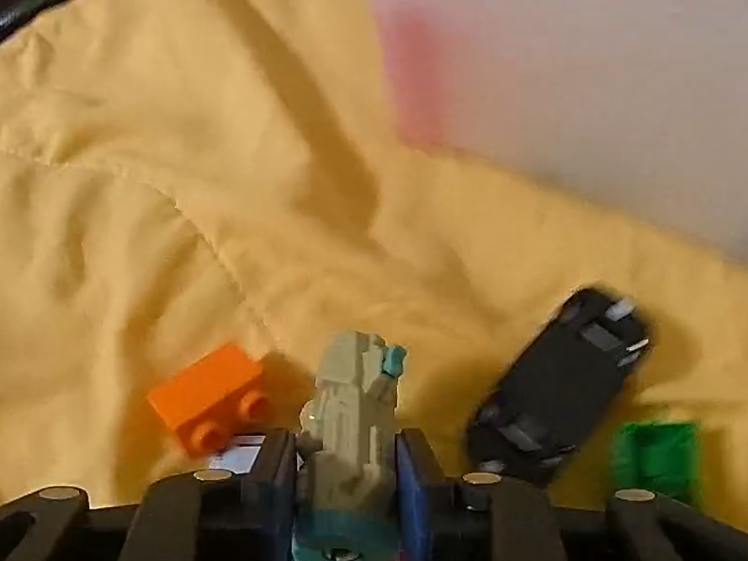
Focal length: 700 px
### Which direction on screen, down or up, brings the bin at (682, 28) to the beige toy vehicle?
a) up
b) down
b) down

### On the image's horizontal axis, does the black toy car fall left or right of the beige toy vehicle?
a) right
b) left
a) right

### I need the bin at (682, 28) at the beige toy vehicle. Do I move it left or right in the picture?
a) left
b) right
a) left

